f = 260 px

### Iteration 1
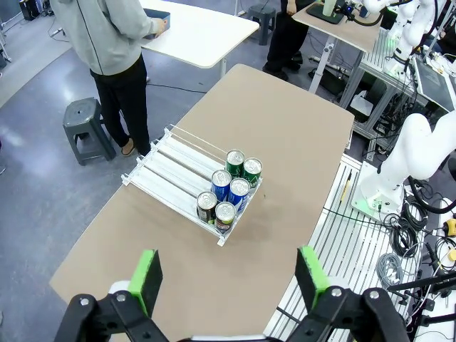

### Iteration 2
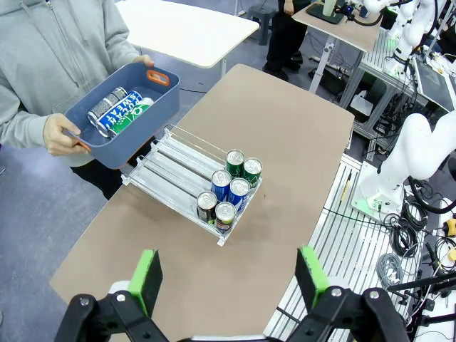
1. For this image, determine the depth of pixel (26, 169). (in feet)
Approx. 5.7 feet.
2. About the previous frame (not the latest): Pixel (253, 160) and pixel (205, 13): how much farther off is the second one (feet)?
Approx. 2.4 feet.
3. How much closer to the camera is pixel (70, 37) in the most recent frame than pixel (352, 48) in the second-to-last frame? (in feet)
8.1 feet.
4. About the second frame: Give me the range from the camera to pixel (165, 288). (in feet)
Approx. 2.1 feet.
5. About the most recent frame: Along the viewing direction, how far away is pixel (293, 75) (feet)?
Approx. 8.3 feet.
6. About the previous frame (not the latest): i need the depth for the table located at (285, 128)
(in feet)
Approx. 3.1 feet.
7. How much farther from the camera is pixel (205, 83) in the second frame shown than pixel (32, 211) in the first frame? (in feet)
2.5 feet.
